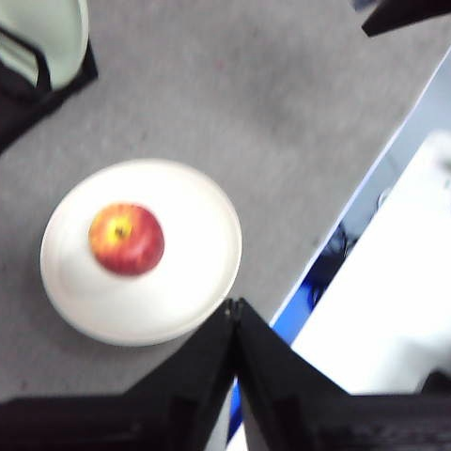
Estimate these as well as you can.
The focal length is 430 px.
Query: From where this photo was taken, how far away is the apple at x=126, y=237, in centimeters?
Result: 40.3
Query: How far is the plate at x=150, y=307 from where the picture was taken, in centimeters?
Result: 42.7
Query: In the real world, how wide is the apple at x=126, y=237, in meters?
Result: 0.071
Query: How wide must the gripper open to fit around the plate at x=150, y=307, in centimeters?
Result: 20.1
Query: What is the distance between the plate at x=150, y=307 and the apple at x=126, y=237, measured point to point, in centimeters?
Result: 7.7
